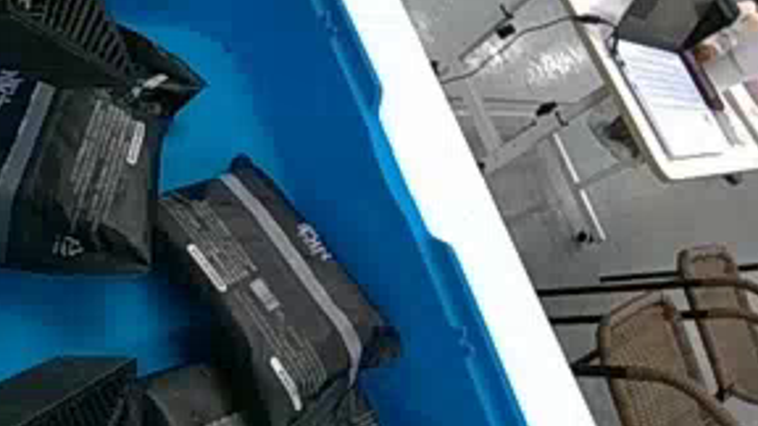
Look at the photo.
Q1. Please tell me the depth of the black package @ column 303, row 332 as seen from the camera. Report lengths in centimetres. No need to be exact. Digits only.
A1. 24

Q2. Let me know the length of the black package @ column 303, row 332. Report lengths in centimetres. No need to be exact. Digits only.
A2. 11

